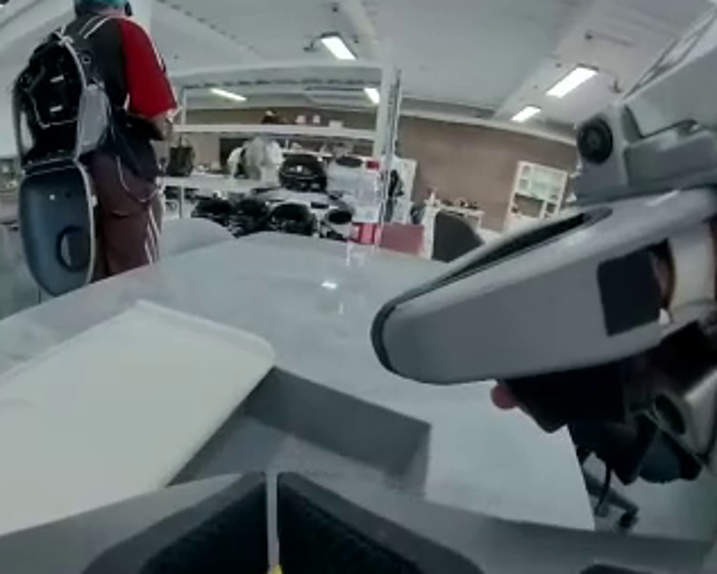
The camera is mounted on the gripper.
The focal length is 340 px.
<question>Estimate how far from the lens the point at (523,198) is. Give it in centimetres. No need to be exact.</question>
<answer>Approximately 513 centimetres</answer>
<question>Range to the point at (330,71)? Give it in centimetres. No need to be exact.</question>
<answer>Approximately 213 centimetres</answer>
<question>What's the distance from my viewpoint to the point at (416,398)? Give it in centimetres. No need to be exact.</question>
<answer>Approximately 35 centimetres</answer>
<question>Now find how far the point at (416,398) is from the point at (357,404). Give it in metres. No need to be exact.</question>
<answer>Approximately 0.13 metres</answer>
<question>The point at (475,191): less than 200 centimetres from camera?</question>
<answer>No</answer>
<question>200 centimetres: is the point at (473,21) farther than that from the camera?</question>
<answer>Yes</answer>
